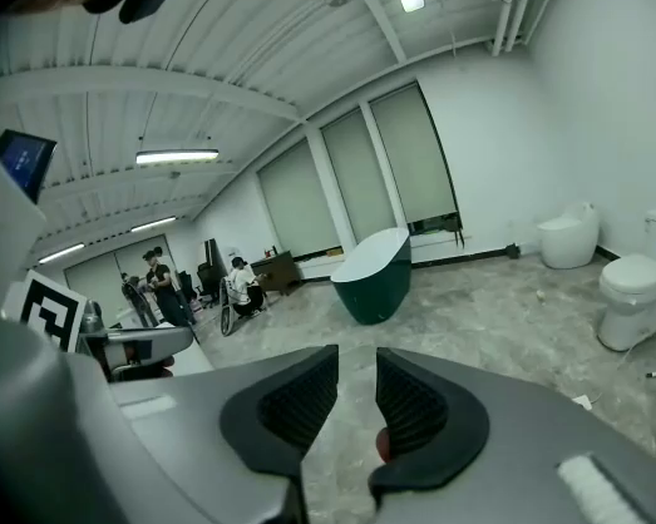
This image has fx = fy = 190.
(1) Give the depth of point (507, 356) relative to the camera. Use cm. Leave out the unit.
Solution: 73.3
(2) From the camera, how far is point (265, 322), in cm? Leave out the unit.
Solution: 258.4
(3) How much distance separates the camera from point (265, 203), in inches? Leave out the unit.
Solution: 153.5
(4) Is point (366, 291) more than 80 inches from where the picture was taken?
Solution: no
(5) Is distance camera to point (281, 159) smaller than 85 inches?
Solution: no
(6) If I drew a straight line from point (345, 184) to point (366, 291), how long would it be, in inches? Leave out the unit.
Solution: 79.4
